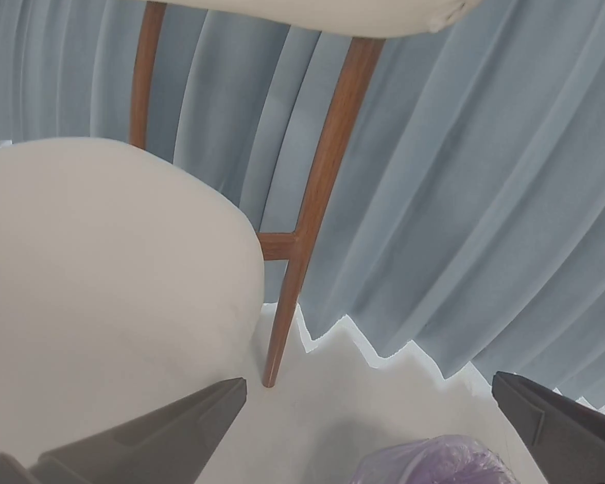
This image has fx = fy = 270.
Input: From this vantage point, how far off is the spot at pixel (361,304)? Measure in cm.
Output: ~63.9 cm
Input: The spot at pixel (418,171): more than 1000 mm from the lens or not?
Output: no
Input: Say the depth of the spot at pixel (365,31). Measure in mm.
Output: ~154 mm
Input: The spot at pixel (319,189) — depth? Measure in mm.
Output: ~248 mm
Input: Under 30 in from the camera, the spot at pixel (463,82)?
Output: yes
